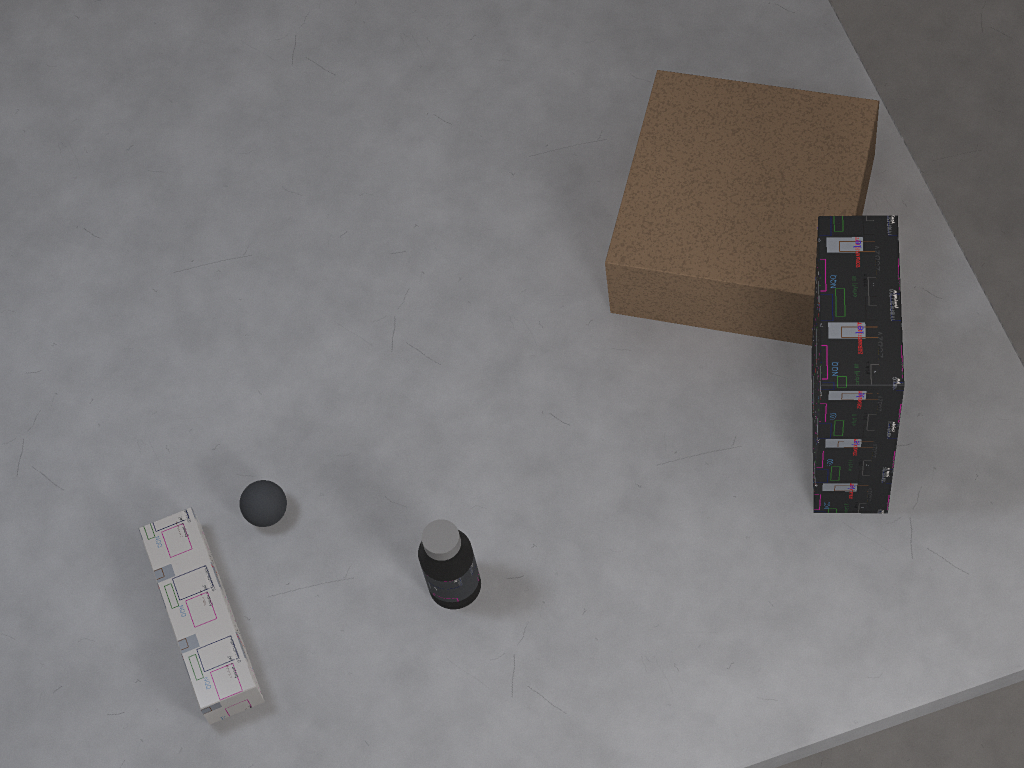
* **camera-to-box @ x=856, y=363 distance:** 1.55 metres
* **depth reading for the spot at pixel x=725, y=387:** 1.79 metres
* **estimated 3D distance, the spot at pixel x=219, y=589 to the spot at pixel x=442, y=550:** 0.20 metres
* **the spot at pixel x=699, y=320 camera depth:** 1.81 metres
